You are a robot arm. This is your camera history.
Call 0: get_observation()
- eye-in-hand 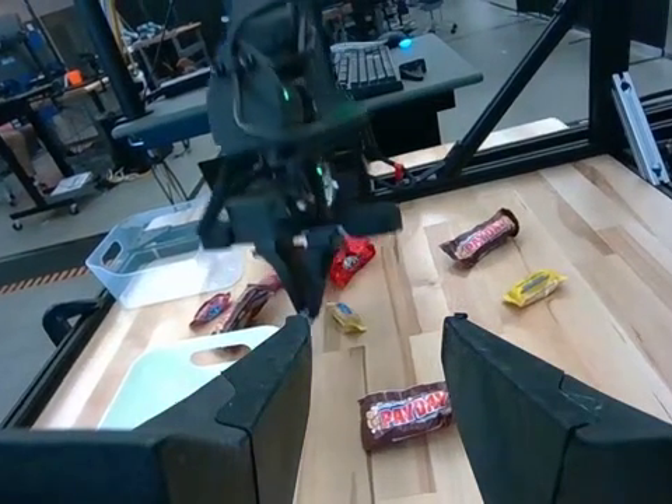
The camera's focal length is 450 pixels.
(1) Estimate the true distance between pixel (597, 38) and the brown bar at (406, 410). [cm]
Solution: The distance is about 51.6 centimeters.
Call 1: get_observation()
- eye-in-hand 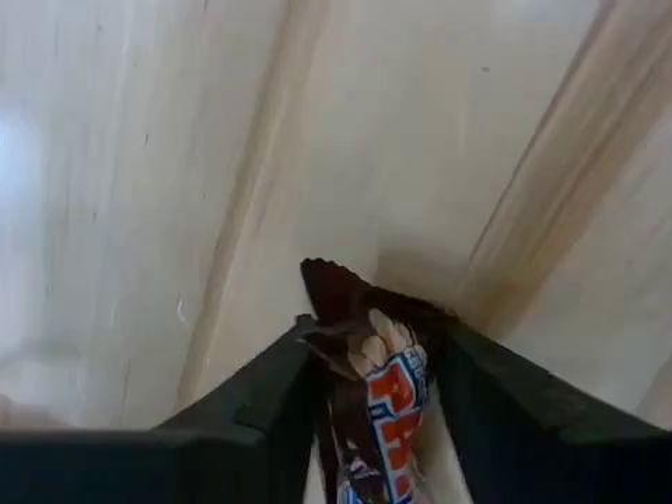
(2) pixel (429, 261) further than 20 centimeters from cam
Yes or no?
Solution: No.
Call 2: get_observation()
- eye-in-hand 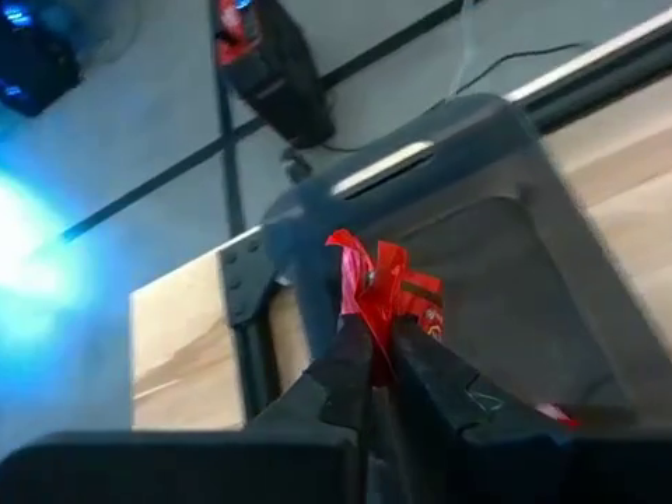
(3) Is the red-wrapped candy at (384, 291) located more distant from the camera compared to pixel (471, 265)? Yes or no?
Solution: No.
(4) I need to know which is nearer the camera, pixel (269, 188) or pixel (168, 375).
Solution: I'd say pixel (168, 375).
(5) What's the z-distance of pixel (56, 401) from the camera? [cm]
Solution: Depth: 168.6 centimeters.
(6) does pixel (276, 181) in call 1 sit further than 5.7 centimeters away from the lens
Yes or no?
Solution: Yes.
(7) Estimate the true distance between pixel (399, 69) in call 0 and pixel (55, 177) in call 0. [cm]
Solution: Roughly 414.9 centimeters.
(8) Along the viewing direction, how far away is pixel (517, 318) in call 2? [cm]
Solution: Close to 24.2 centimeters.
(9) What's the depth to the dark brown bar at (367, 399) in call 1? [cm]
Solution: 8.7 centimeters or so.
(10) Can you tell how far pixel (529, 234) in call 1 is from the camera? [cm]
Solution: The depth is 10.0 centimeters.
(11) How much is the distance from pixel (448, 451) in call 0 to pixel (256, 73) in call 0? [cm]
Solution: approx 30.4 centimeters
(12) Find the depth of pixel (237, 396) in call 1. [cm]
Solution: Approximately 6.7 centimeters.
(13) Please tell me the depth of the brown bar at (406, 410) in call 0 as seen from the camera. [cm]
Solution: The depth is 33.6 centimeters.
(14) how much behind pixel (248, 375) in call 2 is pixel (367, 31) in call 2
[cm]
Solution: 129.9 centimeters behind.
